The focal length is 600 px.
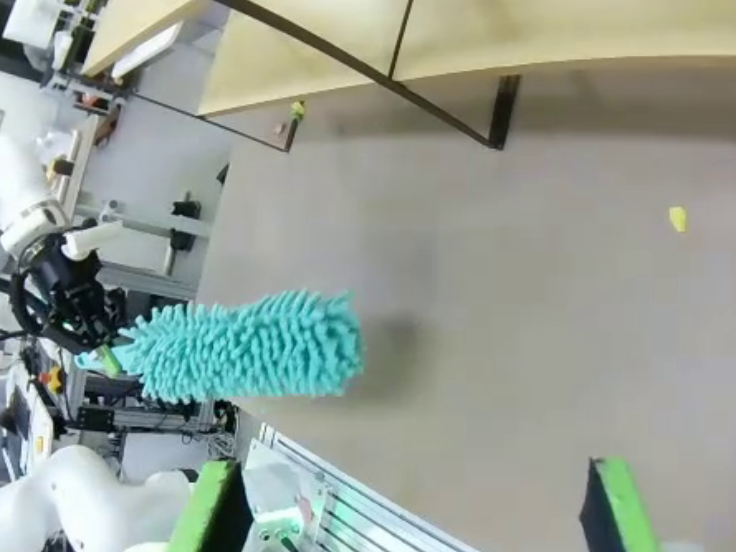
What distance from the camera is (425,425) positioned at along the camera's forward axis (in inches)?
23.93

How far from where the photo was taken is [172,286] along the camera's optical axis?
8.469ft

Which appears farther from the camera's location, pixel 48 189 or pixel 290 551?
pixel 290 551

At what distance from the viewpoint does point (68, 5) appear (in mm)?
3604

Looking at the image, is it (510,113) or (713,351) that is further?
(510,113)

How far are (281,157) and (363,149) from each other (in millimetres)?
199

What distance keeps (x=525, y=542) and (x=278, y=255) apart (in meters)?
0.545

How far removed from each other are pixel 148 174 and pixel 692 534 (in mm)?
4082

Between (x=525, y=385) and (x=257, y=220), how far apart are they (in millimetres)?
557

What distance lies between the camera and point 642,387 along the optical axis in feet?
1.464

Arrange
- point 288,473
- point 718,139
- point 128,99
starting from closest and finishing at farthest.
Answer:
point 718,139 < point 288,473 < point 128,99

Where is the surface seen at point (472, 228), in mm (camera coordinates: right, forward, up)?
(108, 616, 50)

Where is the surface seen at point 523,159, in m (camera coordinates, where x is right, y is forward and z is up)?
(0.156, 0.584, 0.119)

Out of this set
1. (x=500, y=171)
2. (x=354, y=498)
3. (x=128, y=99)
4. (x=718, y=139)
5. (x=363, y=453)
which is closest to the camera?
(x=718, y=139)

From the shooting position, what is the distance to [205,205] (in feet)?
10.262

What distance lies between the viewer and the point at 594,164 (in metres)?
0.522

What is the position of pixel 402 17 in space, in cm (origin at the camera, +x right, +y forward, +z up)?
(3.0, 51.5, 23.9)

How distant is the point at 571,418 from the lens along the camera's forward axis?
1.603 ft

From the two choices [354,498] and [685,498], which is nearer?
[685,498]

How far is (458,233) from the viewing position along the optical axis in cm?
62.7

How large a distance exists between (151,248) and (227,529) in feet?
10.772

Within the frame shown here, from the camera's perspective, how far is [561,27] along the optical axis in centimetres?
37.9

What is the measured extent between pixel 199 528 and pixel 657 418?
423 millimetres
